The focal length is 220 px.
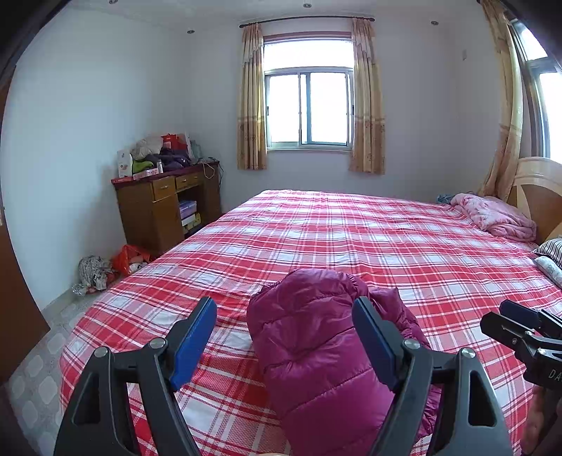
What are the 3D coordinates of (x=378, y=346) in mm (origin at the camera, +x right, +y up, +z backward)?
(42, -46, -81)

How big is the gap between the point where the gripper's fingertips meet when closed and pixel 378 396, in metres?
0.158

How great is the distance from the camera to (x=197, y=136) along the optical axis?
271.2 cm

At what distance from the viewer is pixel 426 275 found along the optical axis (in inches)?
20.86

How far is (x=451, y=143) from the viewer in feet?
6.948

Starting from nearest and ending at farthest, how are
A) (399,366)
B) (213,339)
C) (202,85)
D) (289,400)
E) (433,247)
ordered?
1. (399,366)
2. (289,400)
3. (213,339)
4. (433,247)
5. (202,85)

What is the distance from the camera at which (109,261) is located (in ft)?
4.793

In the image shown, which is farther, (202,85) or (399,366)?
(202,85)

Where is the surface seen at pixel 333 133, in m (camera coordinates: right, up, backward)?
(0.657, 1.413, -2.581)

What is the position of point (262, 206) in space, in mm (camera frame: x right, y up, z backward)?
(-116, 203, -1248)

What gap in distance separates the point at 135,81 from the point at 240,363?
2470mm

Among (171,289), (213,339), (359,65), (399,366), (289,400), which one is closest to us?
(399,366)

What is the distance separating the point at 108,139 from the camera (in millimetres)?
1256

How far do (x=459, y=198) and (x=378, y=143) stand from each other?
4.669ft

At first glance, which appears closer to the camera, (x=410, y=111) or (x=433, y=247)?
(x=433, y=247)

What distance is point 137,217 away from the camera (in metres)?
1.542

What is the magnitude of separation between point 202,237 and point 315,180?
223.9 cm

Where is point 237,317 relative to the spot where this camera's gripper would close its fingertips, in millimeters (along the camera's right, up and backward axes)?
(-88, -112, -268)

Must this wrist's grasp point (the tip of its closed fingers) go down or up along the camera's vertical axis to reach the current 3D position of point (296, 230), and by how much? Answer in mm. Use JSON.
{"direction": "up", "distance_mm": 78}

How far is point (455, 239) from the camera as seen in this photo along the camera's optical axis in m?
0.773

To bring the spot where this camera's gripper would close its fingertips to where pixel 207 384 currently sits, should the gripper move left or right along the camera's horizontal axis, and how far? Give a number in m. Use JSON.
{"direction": "left", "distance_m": 0.109}

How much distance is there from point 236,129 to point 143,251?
1.960 m

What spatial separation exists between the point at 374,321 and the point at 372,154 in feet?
9.224

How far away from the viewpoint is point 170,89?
1.878 meters

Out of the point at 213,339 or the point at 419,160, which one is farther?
the point at 419,160

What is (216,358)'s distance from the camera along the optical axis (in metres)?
0.295

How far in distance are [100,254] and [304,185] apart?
2.460m
